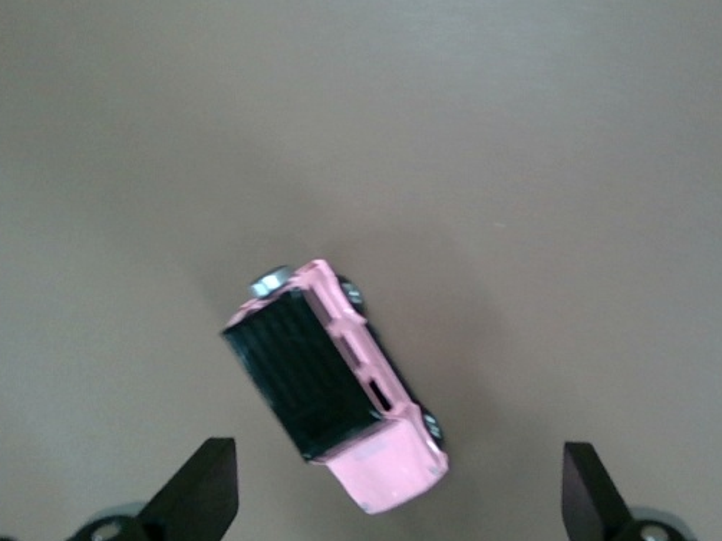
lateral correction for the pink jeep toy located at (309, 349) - Left
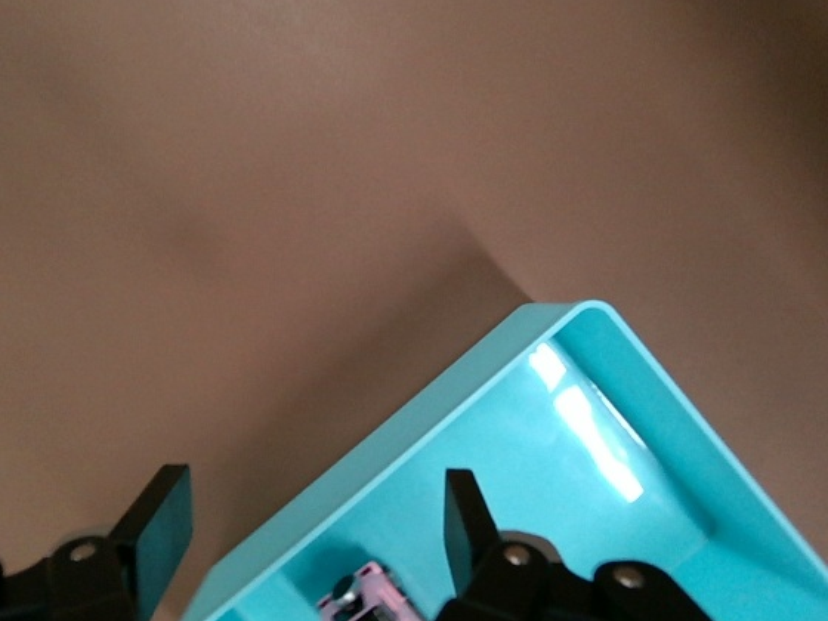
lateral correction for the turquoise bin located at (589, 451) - Right
